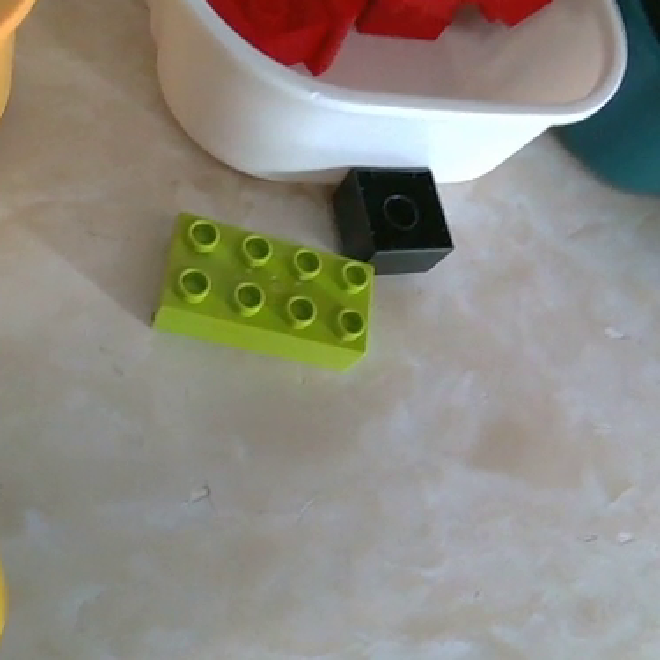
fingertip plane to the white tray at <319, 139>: 14.0 centimeters
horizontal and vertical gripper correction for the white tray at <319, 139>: left 0.9 centimeters / up 3.1 centimeters
